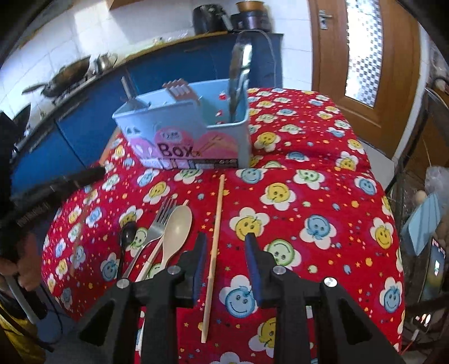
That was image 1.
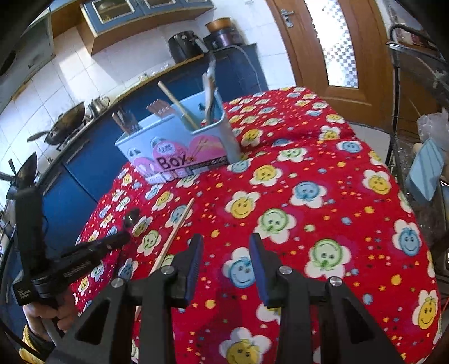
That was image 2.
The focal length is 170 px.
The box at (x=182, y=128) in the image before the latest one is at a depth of 19 centimeters.
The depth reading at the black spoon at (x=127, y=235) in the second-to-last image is 19 centimeters.
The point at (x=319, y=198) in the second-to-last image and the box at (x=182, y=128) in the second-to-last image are 18 centimeters apart.
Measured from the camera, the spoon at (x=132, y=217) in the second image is 21 centimeters away.
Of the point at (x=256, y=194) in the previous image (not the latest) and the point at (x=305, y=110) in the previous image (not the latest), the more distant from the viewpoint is the point at (x=305, y=110) in the previous image (not the latest).
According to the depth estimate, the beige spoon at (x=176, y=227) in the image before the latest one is 18 centimeters from the camera.
